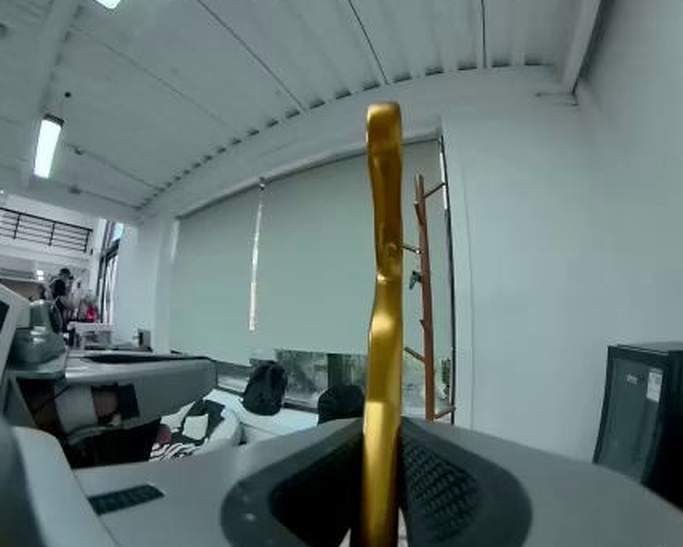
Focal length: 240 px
The estimated depth of the spot at pixel (560, 335) from the camera is 92.8cm.
The estimated depth of the spot at pixel (309, 328) from the camera is 192.0cm.
The actual distance between the spot at pixel (432, 99) and the spot at pixel (511, 373) is close to 188.9cm.
Measured in 3D, the distance from the spot at pixel (309, 328) to the spot at pixel (498, 403) is 144.8cm.
The depth gap between the spot at pixel (432, 99) and the farther spot at pixel (178, 147) is 89.5cm.
Relative to the camera, the spot at pixel (511, 373) sits at a depth of 101.7cm.
Measured point to point, the spot at pixel (178, 147) and the spot at pixel (560, 335) are 374.0cm apart.
Along the camera's viewing axis, the spot at pixel (579, 183) is 99.2cm out.
